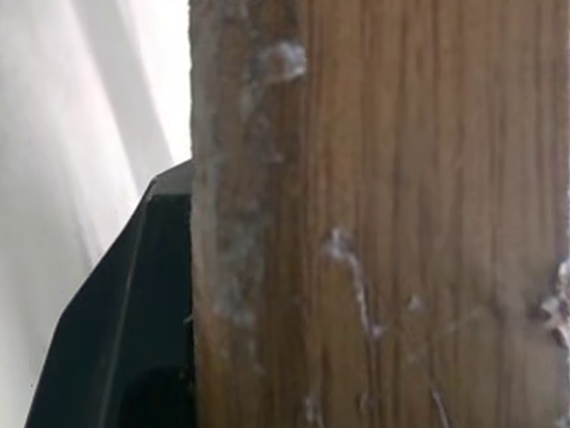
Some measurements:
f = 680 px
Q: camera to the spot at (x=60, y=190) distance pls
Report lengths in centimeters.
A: 29.8 cm
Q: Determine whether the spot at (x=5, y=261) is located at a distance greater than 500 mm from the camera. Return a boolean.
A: False
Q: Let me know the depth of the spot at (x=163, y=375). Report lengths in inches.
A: 2.5 in
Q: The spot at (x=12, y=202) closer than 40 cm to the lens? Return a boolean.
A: True
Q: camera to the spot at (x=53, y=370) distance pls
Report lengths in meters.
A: 0.065 m
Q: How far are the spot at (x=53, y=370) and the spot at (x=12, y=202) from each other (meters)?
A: 0.213 m
